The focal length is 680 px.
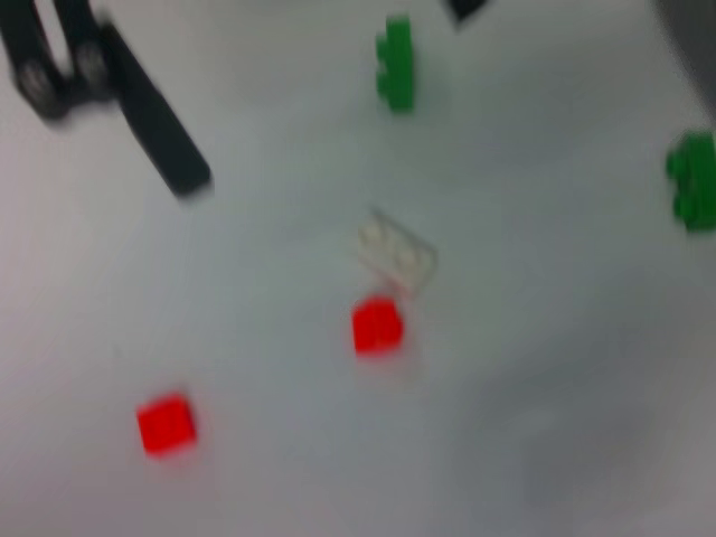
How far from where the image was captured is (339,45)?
0.29 m

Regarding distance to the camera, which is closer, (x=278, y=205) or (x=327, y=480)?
(x=327, y=480)

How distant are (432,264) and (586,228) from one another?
6.0 centimetres

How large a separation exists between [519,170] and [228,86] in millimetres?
128

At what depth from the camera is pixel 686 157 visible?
9.96 inches

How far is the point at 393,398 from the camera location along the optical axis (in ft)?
0.81

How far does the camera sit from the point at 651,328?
245 mm

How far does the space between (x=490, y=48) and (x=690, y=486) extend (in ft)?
0.60

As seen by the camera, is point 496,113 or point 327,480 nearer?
point 327,480

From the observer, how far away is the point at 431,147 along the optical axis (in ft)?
0.91

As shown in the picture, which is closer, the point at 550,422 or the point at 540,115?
the point at 550,422

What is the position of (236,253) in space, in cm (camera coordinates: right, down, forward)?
(-5.1, -0.8, 26.9)

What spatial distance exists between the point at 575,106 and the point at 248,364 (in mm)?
165

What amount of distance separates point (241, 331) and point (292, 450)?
0.05m

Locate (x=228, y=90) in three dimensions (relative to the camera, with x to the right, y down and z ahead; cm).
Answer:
(-5.8, -7.8, 29.2)

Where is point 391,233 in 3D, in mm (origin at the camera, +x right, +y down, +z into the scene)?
(10, -15, 266)

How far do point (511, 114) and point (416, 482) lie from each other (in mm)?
149

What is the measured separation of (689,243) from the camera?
25.4cm

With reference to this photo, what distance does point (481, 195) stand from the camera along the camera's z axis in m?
0.27

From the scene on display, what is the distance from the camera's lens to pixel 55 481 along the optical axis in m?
0.25

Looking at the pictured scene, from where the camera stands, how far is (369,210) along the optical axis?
269 millimetres
